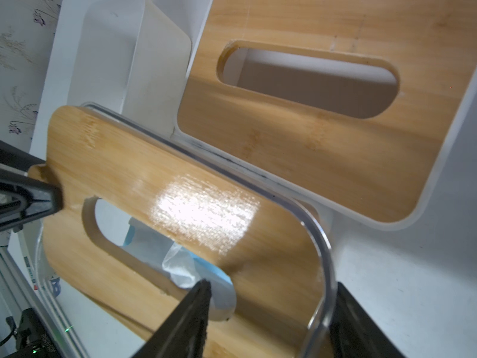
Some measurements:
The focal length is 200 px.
the bamboo lid at (x=193, y=198) forward distance from tips along the tool axis:
1.9 centimetres
the bamboo lid at (x=193, y=198) L/R of the gripper:
Left
